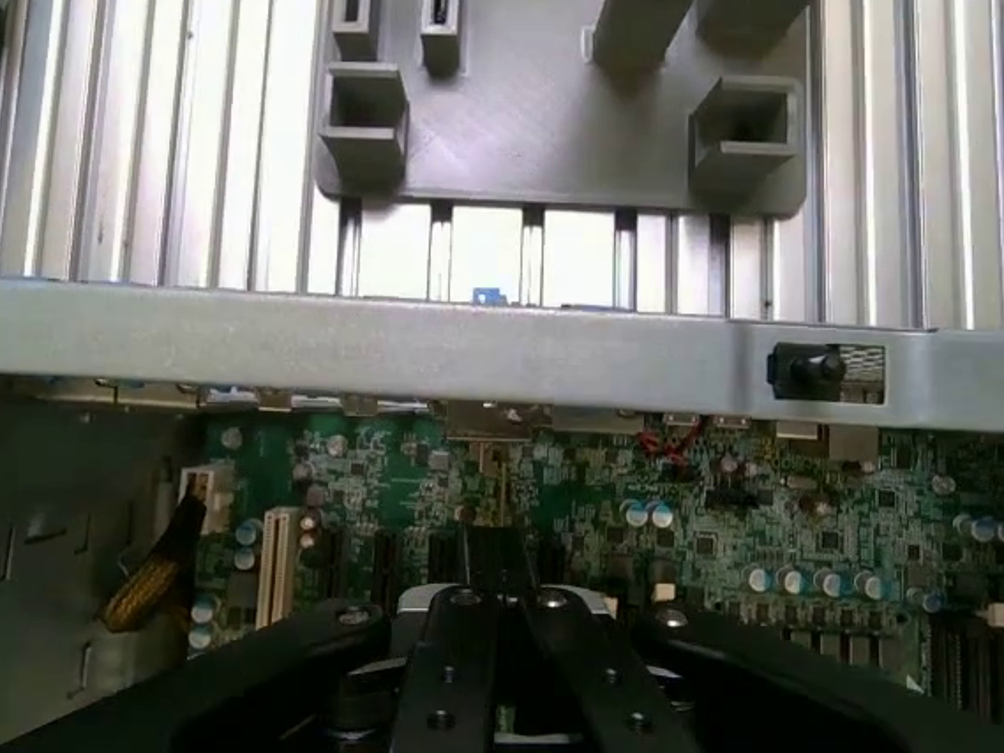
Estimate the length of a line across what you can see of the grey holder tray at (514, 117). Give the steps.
Physical span: about 21.0 cm
Opposite edges: (324, 43), (806, 64)
Apparent span = sqrt((806 - 324)^2 + (64 - 43)^2) = 482 px
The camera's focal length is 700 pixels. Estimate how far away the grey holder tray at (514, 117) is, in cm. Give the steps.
Depth = focal length * physical span / apparent span = 700 * 21.0 / 482 = 30.5 cm
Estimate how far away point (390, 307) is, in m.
0.121
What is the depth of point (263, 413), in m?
0.275
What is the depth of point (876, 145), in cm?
29.8
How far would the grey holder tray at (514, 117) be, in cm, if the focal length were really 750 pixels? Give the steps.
Depth = focal length * physical span / apparent span = 750 * 21.0 / 482 = 32.7 cm
